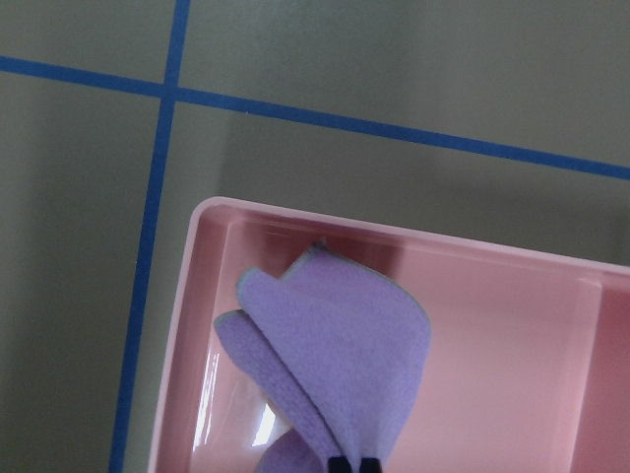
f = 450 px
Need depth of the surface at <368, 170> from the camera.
Depth: 13.6 in.
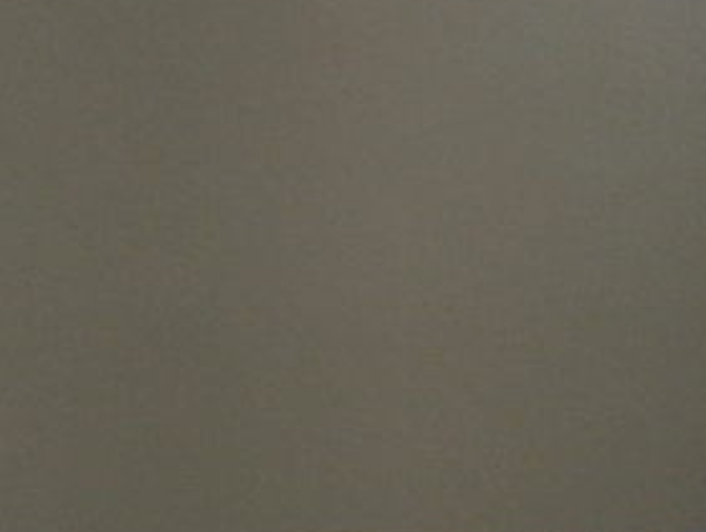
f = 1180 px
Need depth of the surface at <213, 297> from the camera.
Depth: 14.9 in.
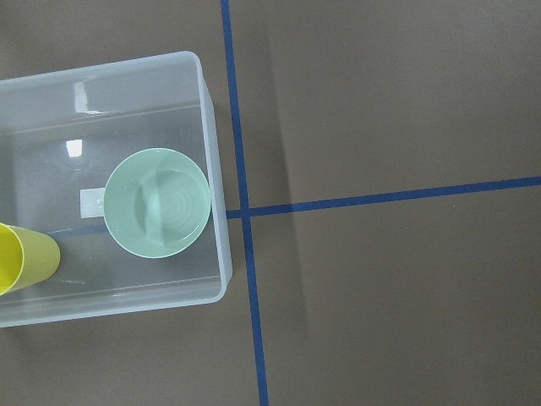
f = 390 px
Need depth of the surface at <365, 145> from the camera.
Depth: 18.3 in.
